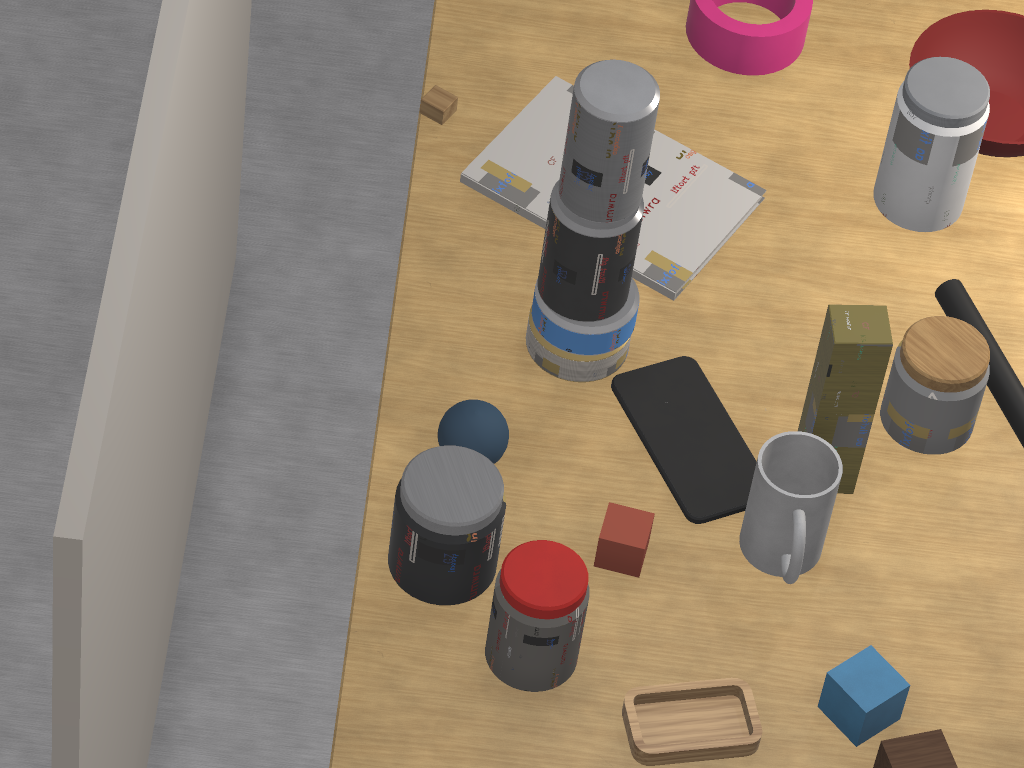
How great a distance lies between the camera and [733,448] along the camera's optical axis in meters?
3.061

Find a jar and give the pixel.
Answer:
(932, 144)

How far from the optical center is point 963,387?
3.023 meters

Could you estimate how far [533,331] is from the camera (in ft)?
10.135

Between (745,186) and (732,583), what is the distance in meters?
0.417

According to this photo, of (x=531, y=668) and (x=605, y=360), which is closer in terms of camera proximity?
(x=531, y=668)

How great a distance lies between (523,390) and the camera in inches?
121.64

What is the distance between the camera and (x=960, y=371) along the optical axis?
3023 millimetres

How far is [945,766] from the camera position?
2.832 metres

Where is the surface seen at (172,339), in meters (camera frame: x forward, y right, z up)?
(3.189, -0.284, 0.037)

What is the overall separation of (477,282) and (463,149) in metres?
0.151

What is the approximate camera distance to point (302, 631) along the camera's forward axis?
3683 millimetres

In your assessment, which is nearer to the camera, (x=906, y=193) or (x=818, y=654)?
(x=818, y=654)

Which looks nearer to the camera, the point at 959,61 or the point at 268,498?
the point at 959,61

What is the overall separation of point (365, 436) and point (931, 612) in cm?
99.2

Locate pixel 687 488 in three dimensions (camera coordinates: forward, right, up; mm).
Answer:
(3030, 140, -83)

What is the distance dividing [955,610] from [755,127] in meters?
0.529

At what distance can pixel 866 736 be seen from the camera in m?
2.893
